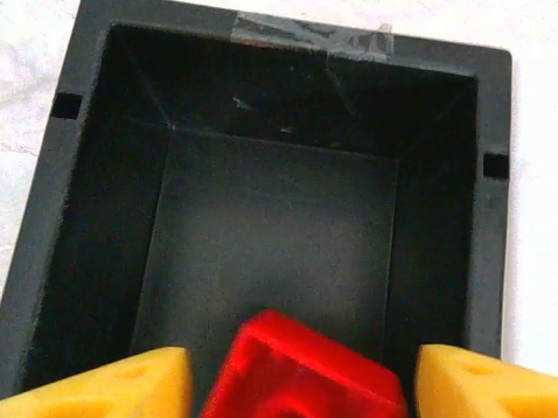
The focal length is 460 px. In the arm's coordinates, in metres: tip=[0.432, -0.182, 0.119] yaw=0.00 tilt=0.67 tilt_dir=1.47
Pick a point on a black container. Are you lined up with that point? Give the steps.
Black container: at (281, 208)
Going straight down, the gripper lands at: (291, 350)
Offset right in the image ≈ 0.000 m
Offset up in the image ≈ 0.051 m
Image right, in the arm's axes = (cos(yaw), sin(yaw)) = (cos(0.00), sin(0.00)) = (1.000, 0.000)
Image up, in the arm's axes = (-sin(yaw), cos(yaw)) = (0.000, 1.000)
Move = offset right × image right + offset up × image up = 0.000 × (1.000, 0.000) + 0.051 × (0.000, 1.000) = (0.000, 0.051) m
Goal = tip + move = (0.432, -0.182) + (0.000, 0.051) = (0.432, -0.131) m
Distance to move = √(0.000² + 0.051²) = 0.051 m
Lined up (within 0.02 m)? 0.051 ≥ 0.02, so no
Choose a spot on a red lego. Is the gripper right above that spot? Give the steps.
Red lego: at (293, 406)
Going straight down, the gripper lands at: (291, 350)
Offset right in the image ≈ 0.001 m
Offset up in the image ≈ -0.014 m
Image right, in the arm's axes = (cos(yaw), sin(yaw)) = (cos(0.00), sin(0.00)) = (1.000, 0.000)
Image up, in the arm's axes = (-sin(yaw), cos(yaw)) = (0.000, 1.000)
Move = offset right × image right + offset up × image up = 0.001 × (1.000, 0.000) + (-0.014) × (0.000, 1.000) = (0.001, -0.014) m
Goal = tip + move = (0.432, -0.182) + (0.001, -0.014) = (0.433, -0.196) m
Distance to move = √(0.001² + (-0.014)²) = 0.014 m
Lined up (within 0.02 m)? 0.014 < 0.02, so yes
